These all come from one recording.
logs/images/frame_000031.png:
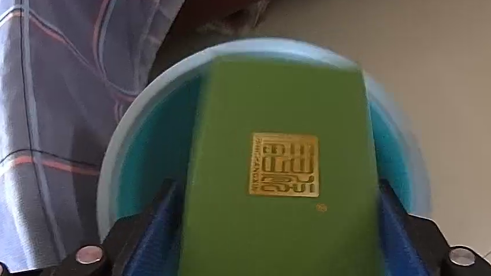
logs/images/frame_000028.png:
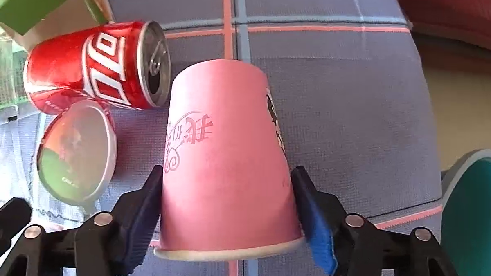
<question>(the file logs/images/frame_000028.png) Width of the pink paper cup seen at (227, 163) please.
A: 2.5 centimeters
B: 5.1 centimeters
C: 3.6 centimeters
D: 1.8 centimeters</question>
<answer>B: 5.1 centimeters</answer>
